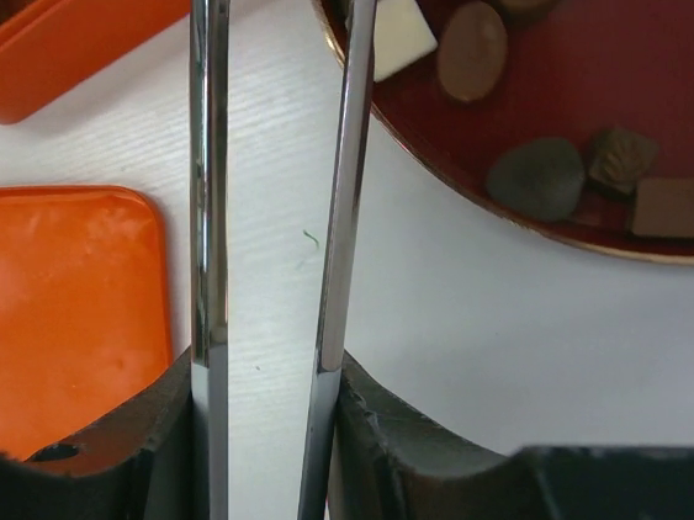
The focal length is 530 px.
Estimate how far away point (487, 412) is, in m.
0.24
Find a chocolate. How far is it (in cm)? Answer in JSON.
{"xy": [685, 208], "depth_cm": 19.7}
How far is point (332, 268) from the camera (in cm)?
9.9
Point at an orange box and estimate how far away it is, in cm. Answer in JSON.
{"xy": [75, 30], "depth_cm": 21.6}
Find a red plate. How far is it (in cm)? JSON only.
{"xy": [641, 60], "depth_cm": 20.6}
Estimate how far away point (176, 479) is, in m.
0.09
